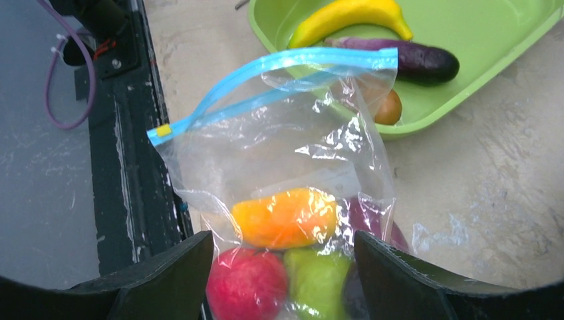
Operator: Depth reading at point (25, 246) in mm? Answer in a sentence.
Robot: It's about 386 mm away.
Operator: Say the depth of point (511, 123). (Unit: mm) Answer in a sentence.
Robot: The camera is 331 mm from point (511, 123).
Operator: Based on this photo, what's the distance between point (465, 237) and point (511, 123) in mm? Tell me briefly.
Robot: Close to 147 mm.
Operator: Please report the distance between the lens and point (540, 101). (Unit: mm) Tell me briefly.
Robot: Estimated at 333 mm.
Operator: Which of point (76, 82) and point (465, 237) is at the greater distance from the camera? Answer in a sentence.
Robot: Point (76, 82) is the farther one.
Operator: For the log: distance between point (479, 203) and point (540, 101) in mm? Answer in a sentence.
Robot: They're about 146 mm apart.
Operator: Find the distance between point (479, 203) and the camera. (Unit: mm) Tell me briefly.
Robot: Approximately 310 mm.
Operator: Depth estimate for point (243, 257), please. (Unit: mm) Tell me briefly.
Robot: Approximately 270 mm.
